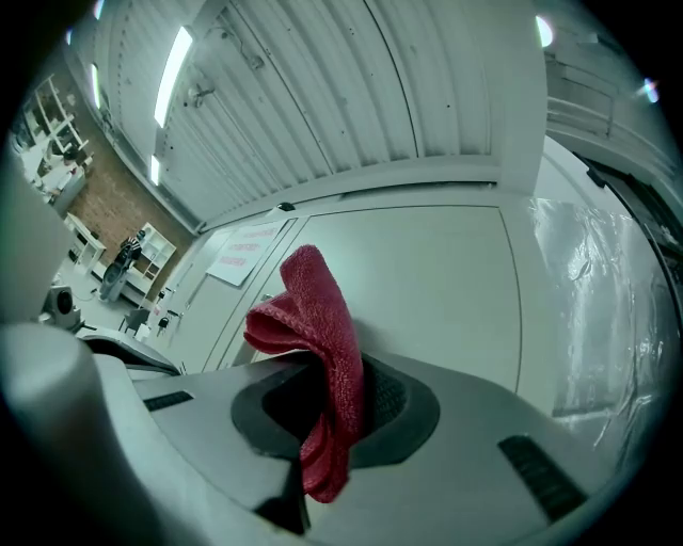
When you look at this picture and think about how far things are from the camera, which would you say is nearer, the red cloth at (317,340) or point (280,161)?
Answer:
I'd say the red cloth at (317,340).
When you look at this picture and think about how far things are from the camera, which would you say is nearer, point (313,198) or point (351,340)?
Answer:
I'd say point (351,340).
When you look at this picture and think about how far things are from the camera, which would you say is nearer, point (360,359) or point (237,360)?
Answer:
I'd say point (360,359).
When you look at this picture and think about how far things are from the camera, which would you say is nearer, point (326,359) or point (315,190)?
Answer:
I'd say point (326,359).
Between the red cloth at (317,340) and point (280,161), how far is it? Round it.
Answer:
roughly 72in
